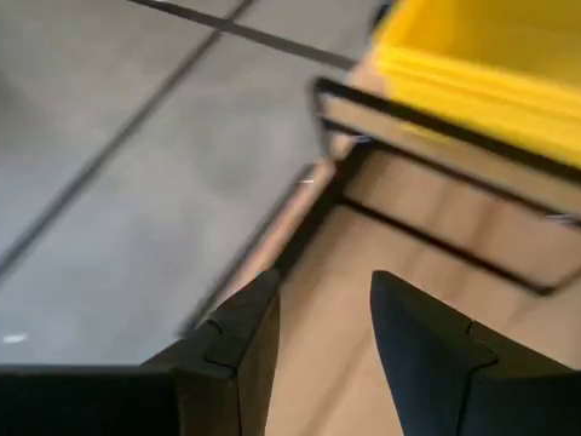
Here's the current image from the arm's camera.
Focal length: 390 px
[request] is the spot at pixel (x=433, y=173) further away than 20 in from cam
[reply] No.
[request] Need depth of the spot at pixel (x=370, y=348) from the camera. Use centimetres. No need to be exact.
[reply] 34 cm.
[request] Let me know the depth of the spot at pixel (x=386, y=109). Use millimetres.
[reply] 233 mm.
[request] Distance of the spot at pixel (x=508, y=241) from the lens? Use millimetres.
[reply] 358 mm.
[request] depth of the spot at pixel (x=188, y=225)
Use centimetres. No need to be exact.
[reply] 148 cm.
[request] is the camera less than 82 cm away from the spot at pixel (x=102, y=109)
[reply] No.
